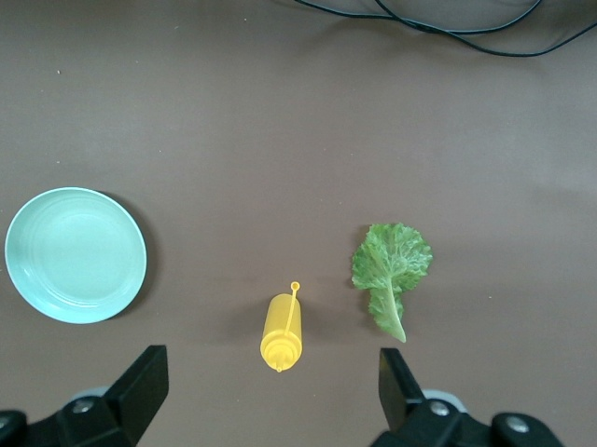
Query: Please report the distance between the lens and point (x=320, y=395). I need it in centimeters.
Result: 57.2 cm
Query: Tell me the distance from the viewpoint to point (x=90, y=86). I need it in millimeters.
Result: 508 mm
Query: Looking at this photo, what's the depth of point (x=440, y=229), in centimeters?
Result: 54.4 cm
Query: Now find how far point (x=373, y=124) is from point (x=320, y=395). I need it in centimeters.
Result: 42.7 cm
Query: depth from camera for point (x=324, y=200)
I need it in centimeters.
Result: 53.4 cm
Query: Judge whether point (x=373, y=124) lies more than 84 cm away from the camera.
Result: No
